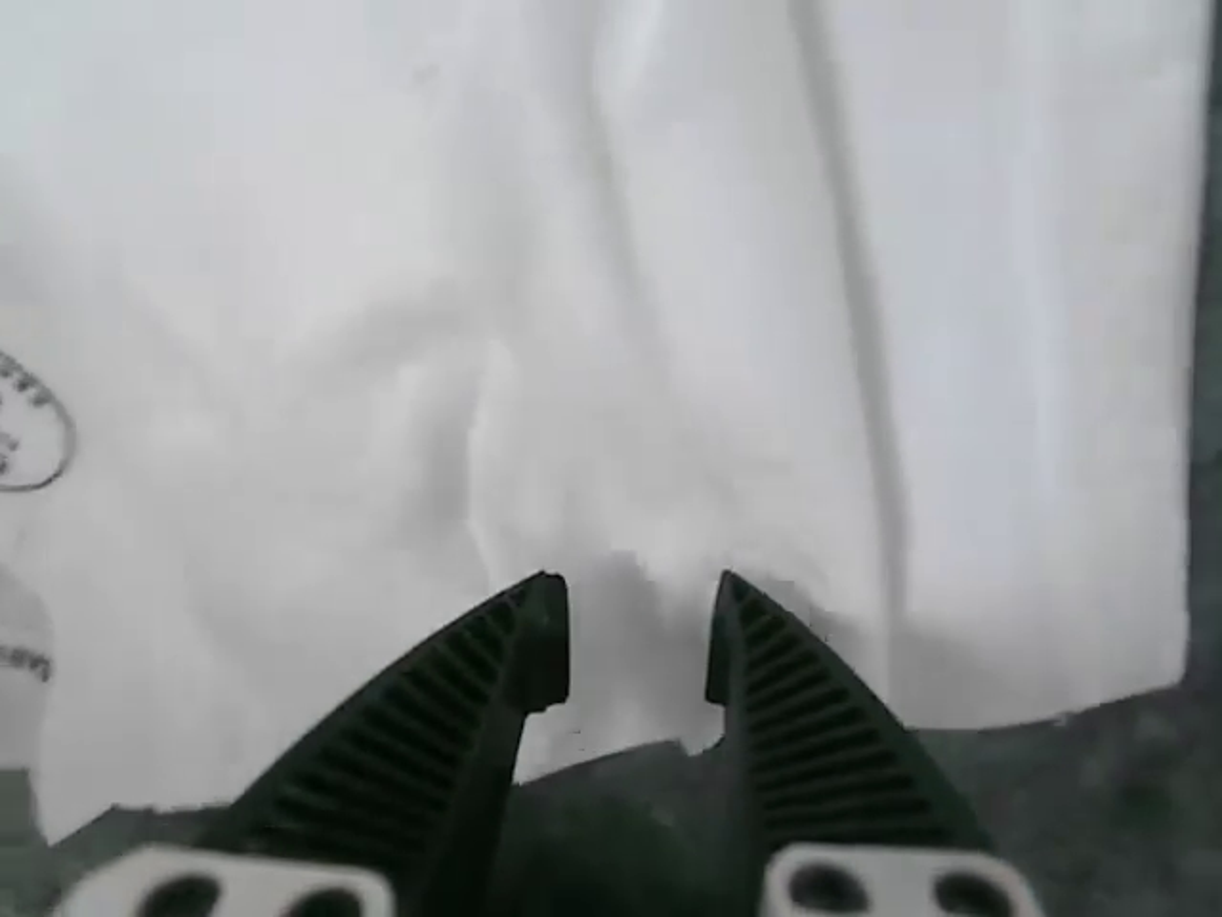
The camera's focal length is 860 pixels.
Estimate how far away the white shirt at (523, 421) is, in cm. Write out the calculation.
Actual size: about 16.8 cm
Edge pixels: (71, 421), (1184, 421)
Size in pixels = 1184 - 71 = 1113 px
Distance = focal length * actual size / size in pixels = 860 * 16.8 / 1113 = 13.0 cm
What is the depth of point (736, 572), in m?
0.135
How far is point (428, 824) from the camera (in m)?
0.084
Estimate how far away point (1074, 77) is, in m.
0.098
